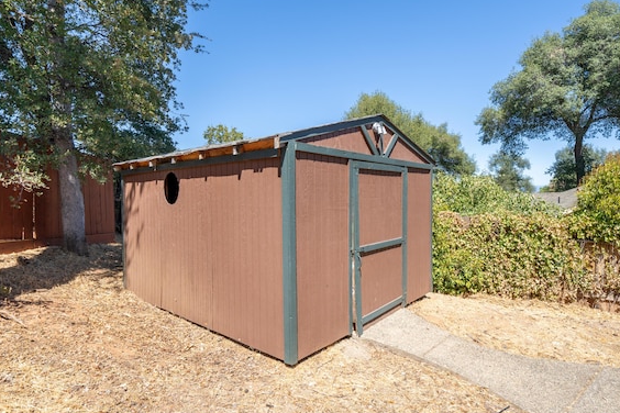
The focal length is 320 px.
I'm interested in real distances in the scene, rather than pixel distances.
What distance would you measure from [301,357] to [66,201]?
677cm

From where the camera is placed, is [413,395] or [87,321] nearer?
[413,395]

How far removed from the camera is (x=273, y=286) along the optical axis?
3420mm

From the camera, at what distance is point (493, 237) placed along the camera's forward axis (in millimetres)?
6064

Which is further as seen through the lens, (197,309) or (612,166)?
(612,166)

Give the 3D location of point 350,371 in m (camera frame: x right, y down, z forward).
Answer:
(0.42, 1.73, 3.36)

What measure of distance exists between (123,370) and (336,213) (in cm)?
269

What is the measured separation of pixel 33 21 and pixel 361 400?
27.1ft

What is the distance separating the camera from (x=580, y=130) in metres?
19.6

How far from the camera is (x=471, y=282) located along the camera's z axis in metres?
6.14

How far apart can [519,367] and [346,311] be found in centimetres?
198

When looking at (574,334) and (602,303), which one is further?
(602,303)

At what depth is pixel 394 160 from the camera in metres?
4.90

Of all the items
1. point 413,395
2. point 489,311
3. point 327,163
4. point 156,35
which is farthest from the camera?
point 156,35

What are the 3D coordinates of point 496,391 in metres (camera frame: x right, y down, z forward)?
(1.80, 1.78, 3.08)

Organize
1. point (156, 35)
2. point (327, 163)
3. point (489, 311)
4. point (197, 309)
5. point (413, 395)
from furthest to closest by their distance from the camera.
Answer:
point (156, 35), point (489, 311), point (197, 309), point (327, 163), point (413, 395)

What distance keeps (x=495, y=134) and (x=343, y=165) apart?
73.5ft

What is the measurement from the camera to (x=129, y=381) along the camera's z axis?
9.63ft

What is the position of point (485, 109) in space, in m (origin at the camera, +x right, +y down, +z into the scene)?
(12.08, -6.71, 21.80)

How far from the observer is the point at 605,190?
541 cm

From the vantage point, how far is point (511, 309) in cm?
547

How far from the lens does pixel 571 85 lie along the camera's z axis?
18.0 metres

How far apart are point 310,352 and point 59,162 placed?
6.28 metres
